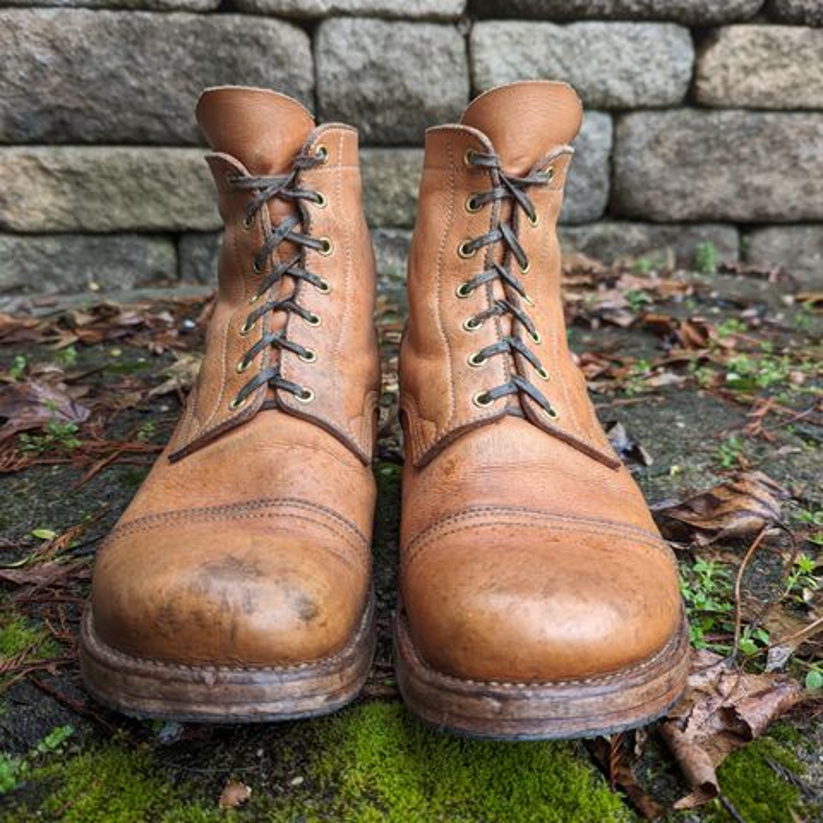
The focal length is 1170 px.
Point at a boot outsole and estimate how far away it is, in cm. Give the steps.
Location: (225, 683)
Endpoints: (84, 683), (366, 676)
Size in pixels = sqrt((366 - 84)^2 + (683 - 676)^2) = 282 px
Physical size ≈ 10.2 cm
Depth = focal length * physical size / size in pixels = 1170 * 10.2 / 282 = 42.3 cm
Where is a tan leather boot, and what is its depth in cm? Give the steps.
Location: (515, 458)
Endpoints: (479, 98), (551, 736)
Size in pixels = sqrt((551 - 479)^2 + (736 - 98)^2) = 642 px
Physical size ≈ 26.8 cm
Depth = focal length * physical size / size in pixels = 1170 * 26.8 / 642 = 48.8 cm
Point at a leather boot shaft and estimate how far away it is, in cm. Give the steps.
Location: (285, 276)
Endpoints: (278, 95), (295, 414)
Size in pixels = sqrt((295 - 278)^2 + (414 - 95)^2) = 319 px
Physical size ≈ 15.0 cm
Depth = focal length * physical size / size in pixels = 1170 * 15.0 / 319 = 55.0 cm
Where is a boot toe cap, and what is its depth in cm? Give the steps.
Location: (540, 604)
Endpoints: (407, 604), (678, 600)
Size in pixels = sqrt((678 - 407)^2 + (604 - 600)^2) = 271 px
Physical size ≈ 10.0 cm
Depth = focal length * physical size / size in pixels = 1170 * 10.0 / 271 = 43.2 cm
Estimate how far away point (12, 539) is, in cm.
57.1
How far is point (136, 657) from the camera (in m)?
0.431
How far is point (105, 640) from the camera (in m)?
0.441
